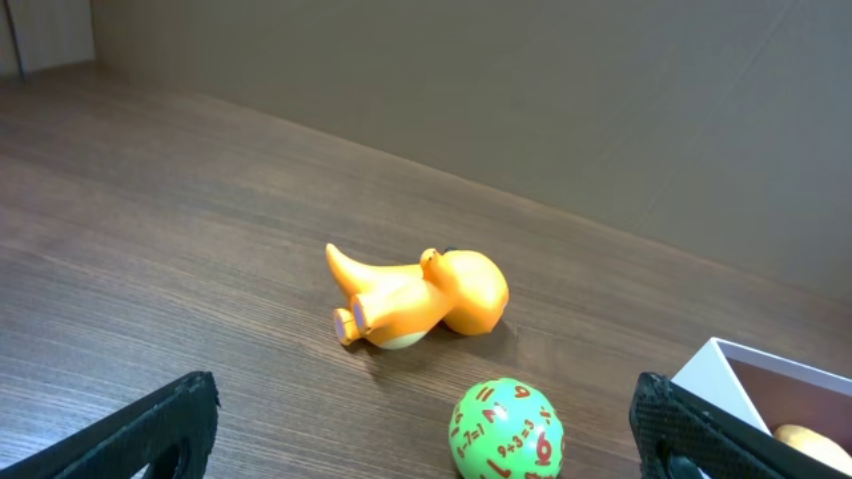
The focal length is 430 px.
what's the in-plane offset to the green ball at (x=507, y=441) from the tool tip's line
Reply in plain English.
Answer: 4.2 centimeters to the right and 12.0 centimeters down, then it's aligned.
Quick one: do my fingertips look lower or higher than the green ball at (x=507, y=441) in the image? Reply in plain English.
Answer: The fingertips are higher in the image.
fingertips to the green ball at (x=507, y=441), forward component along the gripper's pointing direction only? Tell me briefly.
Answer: The green ball at (x=507, y=441) is 8.4 centimeters ahead.
